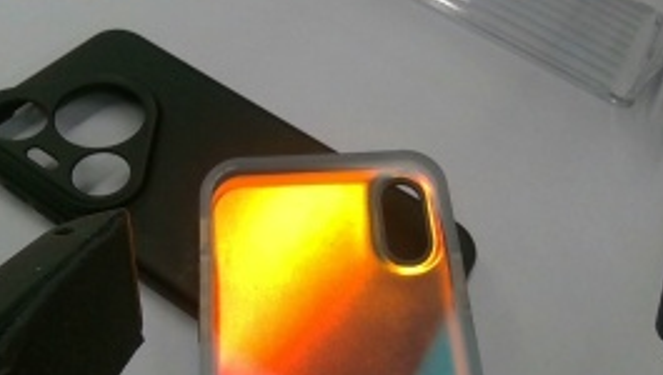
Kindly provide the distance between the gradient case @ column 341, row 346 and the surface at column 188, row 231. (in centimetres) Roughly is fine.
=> Close to 6 centimetres.
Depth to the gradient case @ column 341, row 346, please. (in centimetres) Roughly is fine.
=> The depth is 15 centimetres.
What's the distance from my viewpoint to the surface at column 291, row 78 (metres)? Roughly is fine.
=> About 0.23 metres from the camera.
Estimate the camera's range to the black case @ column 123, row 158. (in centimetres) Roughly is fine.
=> Approximately 18 centimetres.
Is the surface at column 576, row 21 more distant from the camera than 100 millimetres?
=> Yes.
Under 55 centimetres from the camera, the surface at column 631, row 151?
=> Yes.
